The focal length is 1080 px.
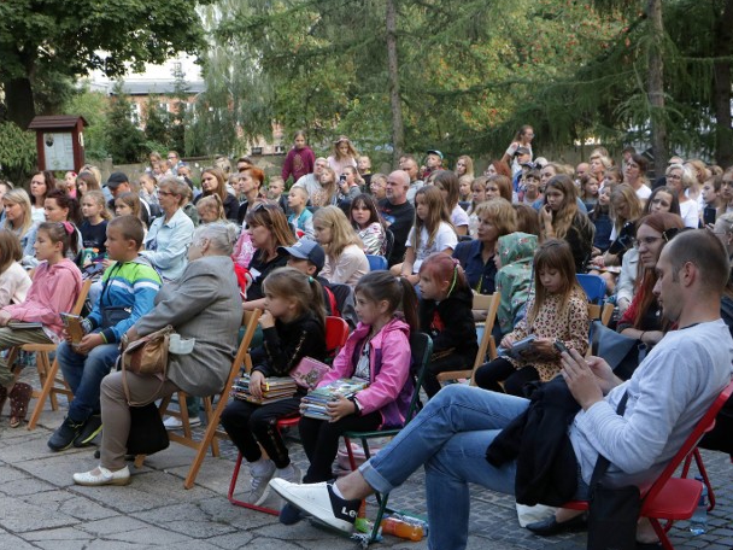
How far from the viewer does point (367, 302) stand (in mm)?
5243

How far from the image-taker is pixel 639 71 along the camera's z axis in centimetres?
1669

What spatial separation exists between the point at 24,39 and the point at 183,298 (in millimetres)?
18952

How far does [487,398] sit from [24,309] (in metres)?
4.36

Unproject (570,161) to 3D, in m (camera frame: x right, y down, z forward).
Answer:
(3.96, -2.21, 21.21)

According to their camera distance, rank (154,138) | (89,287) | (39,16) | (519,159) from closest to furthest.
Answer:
1. (89,287)
2. (519,159)
3. (39,16)
4. (154,138)

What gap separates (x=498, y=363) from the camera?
605 centimetres

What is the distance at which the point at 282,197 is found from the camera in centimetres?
1364

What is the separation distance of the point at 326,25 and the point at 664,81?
8.76m

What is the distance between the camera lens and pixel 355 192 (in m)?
13.0

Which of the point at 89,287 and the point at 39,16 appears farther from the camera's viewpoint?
the point at 39,16

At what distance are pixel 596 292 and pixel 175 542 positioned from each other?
313 centimetres

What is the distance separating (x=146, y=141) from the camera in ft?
118

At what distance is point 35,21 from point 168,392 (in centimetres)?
1843

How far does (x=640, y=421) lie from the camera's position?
362 cm

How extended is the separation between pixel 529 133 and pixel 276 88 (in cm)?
1814

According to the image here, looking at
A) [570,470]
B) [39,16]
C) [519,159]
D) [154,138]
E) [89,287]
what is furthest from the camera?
[154,138]

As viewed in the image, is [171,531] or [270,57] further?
[270,57]

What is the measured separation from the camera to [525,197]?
11.3 meters

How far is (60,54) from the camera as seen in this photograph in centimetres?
2428

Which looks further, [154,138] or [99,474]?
[154,138]

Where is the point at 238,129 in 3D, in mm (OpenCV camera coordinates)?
(-4790, -5418, 40184)

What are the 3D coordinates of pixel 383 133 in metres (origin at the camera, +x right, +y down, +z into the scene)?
(0.45, -3.67, 28.06)
